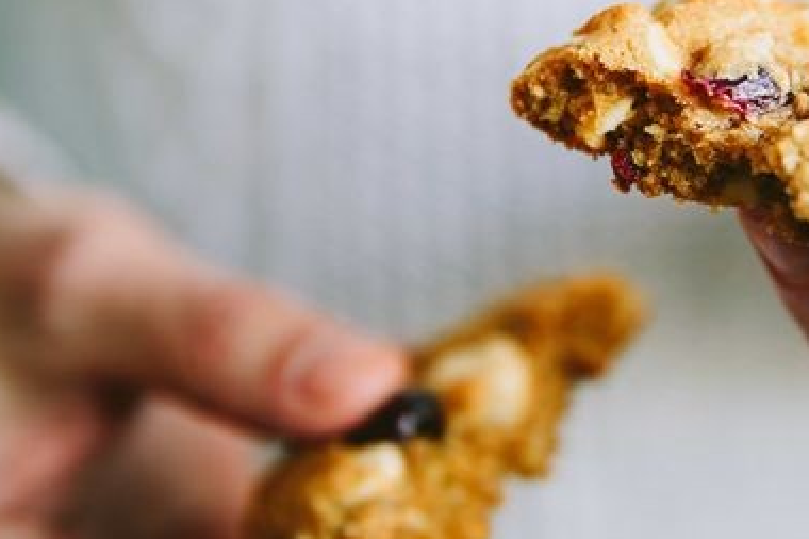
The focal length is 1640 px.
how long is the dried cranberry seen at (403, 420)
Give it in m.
0.016 m
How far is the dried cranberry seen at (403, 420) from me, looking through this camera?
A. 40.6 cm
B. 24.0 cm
B.
